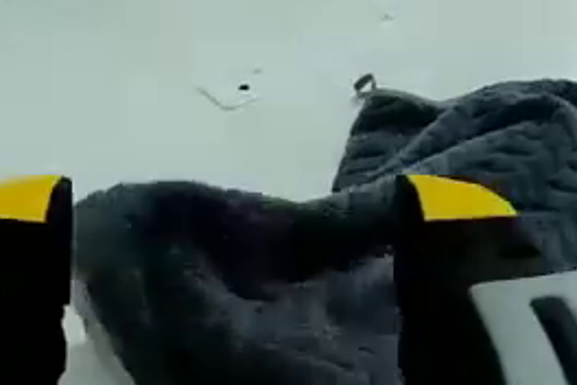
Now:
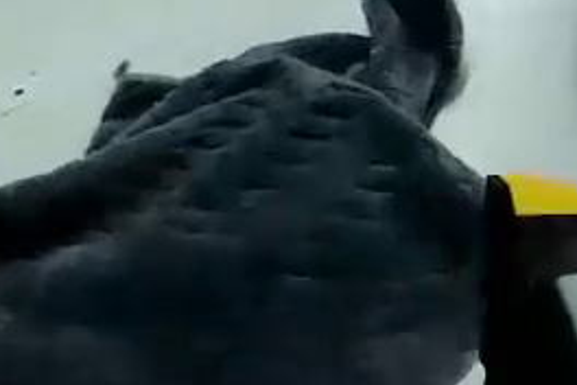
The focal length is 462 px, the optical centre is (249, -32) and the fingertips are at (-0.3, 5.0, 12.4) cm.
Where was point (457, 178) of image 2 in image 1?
out of view
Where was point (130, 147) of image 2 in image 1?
[440, 163]
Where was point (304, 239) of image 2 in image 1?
[576, 260]
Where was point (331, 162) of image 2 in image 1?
out of view
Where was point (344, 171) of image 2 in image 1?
out of view
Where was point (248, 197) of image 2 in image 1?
[538, 218]
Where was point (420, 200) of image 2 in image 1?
out of view
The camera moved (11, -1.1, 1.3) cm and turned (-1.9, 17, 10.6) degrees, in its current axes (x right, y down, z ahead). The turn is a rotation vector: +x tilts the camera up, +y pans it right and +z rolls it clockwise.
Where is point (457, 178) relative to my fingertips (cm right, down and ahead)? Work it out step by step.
Same point in image 1: out of view, so can't triangulate
Depth by eye ~ 19.6 cm
Right of the camera ~ 10.4 cm
Down from the camera ~ 10.4 cm
From the fingertips = (right, down, depth) - fingertips = (10.4, 10.4, 19.6) - (-0.3, 5.0, 12.4) = (10.7, 5.4, 7.2) cm
Between the fingers? no
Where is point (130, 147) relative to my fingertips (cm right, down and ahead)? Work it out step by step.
Same point in image 1: (440, 163)
Lens distortion: too large to triangulate
Depth by eye ~ 21.7 cm
Right of the camera ~ -6.1 cm
Down from the camera ~ 9.1 cm
From the fingertips = (right, down, depth) - fingertips = (-6.1, 9.1, 21.7) - (-0.3, 5.0, 12.4) = (-5.8, 4.1, 9.3) cm
Between the fingers? no
